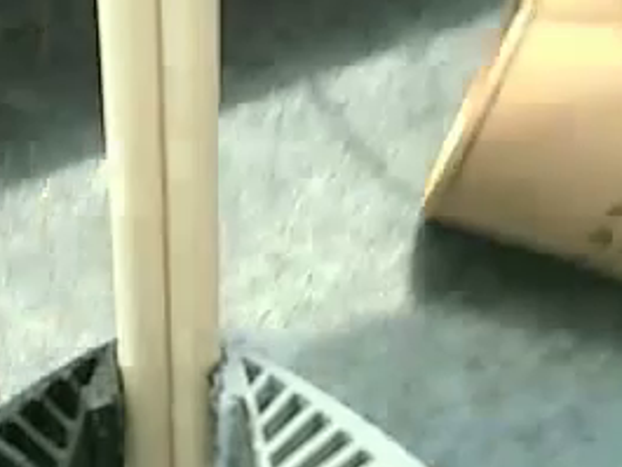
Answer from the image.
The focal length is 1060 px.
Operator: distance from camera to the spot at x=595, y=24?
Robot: 0.249 meters
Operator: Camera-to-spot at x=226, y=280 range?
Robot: 0.305 meters
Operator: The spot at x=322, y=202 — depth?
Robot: 0.310 meters
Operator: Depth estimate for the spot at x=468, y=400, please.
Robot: 0.292 meters
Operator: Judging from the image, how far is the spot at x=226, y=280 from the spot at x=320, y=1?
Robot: 0.092 meters
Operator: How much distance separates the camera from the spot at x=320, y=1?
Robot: 0.328 meters
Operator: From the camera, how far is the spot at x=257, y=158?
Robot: 0.315 meters
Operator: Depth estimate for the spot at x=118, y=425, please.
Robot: 0.128 meters
